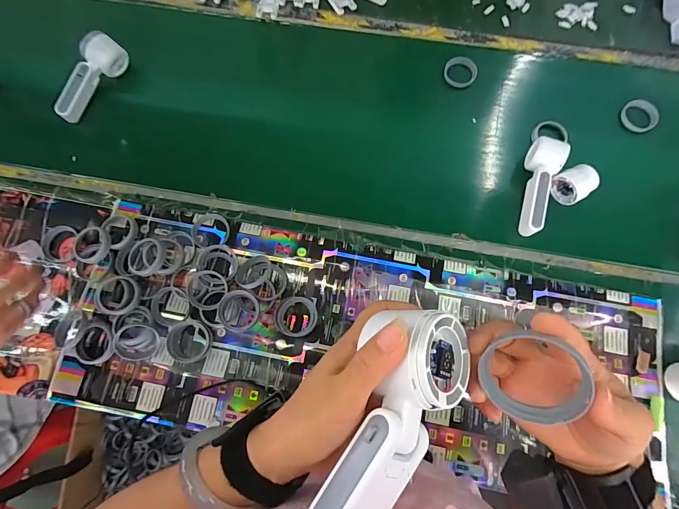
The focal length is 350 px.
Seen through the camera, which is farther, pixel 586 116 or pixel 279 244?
pixel 586 116

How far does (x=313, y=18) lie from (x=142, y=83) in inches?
14.34

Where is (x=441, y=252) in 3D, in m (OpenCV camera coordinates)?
(0.166, -0.003, 0.570)

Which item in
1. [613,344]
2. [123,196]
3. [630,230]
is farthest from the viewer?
[630,230]

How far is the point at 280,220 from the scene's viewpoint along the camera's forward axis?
58.3cm

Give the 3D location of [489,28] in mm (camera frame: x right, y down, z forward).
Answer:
(295, -444, 691)

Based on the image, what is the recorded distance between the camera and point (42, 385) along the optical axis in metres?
0.53

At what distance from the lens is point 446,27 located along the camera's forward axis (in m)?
0.69

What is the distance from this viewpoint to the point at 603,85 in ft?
2.25

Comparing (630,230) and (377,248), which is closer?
(377,248)

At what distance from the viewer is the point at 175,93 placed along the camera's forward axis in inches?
28.68

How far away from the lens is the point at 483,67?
2.212 feet

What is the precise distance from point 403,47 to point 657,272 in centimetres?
59.9

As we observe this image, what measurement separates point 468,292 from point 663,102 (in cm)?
57.4

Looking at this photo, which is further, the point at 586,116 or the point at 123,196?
the point at 586,116

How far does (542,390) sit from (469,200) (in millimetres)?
532

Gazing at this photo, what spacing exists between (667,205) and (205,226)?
3.057 feet

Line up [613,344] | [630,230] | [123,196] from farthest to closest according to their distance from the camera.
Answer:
[630,230]
[123,196]
[613,344]

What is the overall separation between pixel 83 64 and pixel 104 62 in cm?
3.3

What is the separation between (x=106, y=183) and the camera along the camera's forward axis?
597 mm

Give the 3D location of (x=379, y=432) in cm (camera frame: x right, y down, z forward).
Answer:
(2.2, 9.8, 19.3)

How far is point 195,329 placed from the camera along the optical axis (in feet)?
1.78

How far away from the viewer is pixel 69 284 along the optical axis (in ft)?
1.83
